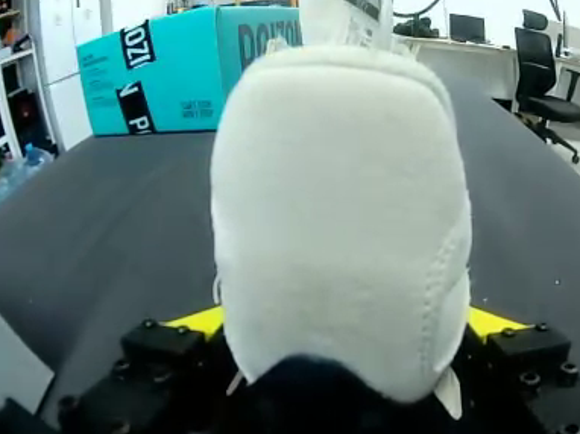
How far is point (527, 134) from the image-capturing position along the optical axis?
322mm

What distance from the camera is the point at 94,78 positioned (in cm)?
39.8

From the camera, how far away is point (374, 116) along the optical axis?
0.164ft

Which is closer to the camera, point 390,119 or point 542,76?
point 390,119

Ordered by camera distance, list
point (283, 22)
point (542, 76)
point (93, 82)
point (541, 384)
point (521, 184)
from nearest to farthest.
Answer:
point (541, 384), point (521, 184), point (93, 82), point (283, 22), point (542, 76)

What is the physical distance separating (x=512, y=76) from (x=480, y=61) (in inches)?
15.87

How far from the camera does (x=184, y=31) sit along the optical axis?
32.5 cm

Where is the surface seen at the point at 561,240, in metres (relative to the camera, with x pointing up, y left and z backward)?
(-0.020, -0.184, -0.162)

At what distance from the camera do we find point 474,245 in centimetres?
17.6

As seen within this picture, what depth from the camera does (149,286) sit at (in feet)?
0.584

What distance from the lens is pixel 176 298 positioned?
17.0 cm

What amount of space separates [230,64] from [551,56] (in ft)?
8.478

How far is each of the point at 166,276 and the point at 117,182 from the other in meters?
0.173

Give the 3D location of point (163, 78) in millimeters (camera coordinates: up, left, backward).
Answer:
(176, 173, -369)

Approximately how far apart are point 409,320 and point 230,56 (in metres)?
0.387

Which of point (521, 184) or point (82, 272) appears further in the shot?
point (521, 184)

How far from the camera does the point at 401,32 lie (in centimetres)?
237.7

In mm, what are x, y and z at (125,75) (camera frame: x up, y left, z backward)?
(192, 243, -380)

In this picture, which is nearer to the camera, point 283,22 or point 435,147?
point 435,147

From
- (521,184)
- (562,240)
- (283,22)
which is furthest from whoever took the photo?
(283,22)

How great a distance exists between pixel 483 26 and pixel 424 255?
320.6cm

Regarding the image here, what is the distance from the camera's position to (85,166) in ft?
1.174

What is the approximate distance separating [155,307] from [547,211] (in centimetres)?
28.2
